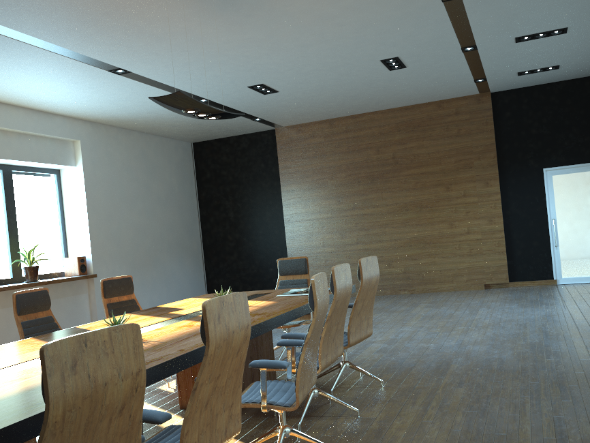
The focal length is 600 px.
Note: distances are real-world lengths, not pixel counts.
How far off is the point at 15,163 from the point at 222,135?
4.80 metres

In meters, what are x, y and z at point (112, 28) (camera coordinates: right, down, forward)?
(-1.91, -2.02, 6.39)

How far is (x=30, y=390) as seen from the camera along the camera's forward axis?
2652 millimetres

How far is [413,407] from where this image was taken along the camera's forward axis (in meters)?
4.46

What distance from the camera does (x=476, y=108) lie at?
11.5m

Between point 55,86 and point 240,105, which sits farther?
point 240,105

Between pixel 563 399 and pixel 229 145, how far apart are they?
1024 centimetres

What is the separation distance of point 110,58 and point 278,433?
17.7ft

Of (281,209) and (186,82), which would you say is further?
(281,209)

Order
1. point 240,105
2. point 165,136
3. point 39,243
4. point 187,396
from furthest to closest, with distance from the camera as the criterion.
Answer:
1. point 165,136
2. point 240,105
3. point 39,243
4. point 187,396

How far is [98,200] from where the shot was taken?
10643 millimetres

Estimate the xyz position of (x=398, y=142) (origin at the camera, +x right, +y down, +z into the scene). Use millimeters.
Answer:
(2055, -1578, 12036)

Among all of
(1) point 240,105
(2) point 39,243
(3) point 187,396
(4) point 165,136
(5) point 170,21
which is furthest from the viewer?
(4) point 165,136

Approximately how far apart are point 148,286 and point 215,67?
17.1 feet

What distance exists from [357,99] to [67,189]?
5.35m

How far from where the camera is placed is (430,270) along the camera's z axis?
38.8 feet

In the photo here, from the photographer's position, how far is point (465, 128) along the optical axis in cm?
1157

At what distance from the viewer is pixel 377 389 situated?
16.6 ft

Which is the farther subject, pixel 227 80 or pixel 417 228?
pixel 417 228

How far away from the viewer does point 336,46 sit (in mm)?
7740

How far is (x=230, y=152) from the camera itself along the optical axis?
44.3ft

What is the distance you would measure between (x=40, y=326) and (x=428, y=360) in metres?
3.65

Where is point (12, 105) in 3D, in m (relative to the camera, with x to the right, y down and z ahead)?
(-4.21, -1.73, 9.07)
